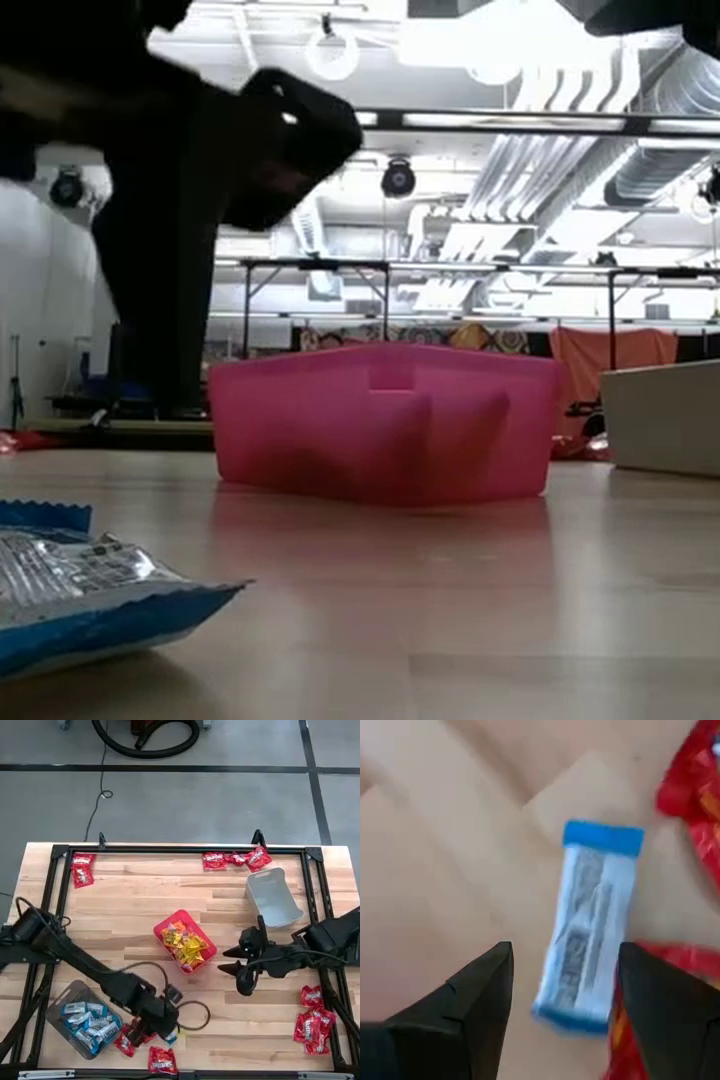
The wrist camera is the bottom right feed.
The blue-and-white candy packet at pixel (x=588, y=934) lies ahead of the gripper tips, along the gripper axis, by 1.0 inches.
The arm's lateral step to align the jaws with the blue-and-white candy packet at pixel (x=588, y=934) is 0.4 inches to the right.
